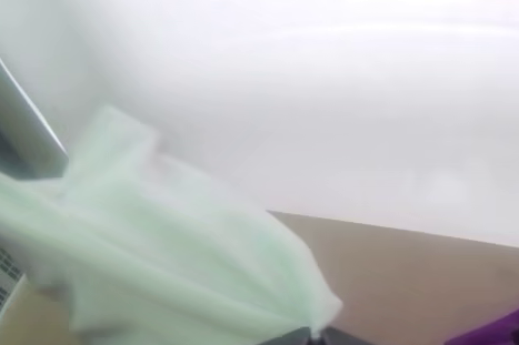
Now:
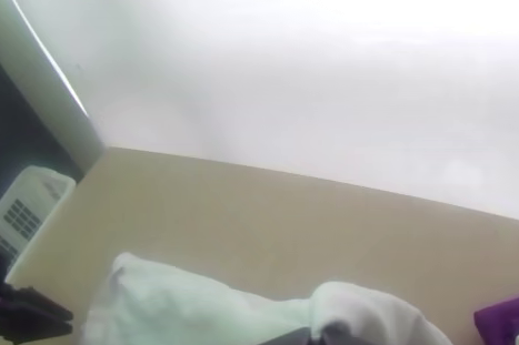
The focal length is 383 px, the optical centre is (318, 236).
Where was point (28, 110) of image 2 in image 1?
[11, 149]
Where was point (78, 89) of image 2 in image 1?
[57, 129]
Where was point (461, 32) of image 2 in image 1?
[421, 60]
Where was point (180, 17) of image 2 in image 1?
[148, 59]
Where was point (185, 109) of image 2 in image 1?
[160, 148]
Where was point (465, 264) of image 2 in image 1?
[436, 293]
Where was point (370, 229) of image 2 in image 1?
[341, 263]
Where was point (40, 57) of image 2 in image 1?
[19, 98]
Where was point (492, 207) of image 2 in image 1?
[467, 230]
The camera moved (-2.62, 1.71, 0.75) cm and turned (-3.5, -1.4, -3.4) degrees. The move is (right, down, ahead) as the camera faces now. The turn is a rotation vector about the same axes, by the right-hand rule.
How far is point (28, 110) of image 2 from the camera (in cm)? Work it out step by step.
Same point in image 1: (11, 149)
Lens distortion: too large to triangulate
Depth: about 127.2 cm
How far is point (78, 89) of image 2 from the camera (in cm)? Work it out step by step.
Same point in image 1: (57, 129)
Lens distortion: too large to triangulate
Depth: about 95.4 cm
